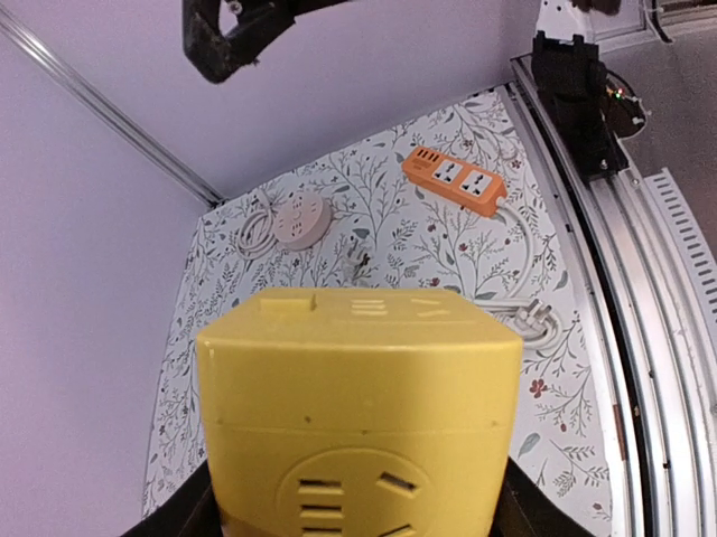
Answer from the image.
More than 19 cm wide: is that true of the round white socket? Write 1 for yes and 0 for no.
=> 0
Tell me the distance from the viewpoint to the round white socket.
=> 61.0 cm
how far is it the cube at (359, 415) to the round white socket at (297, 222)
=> 56.6 cm
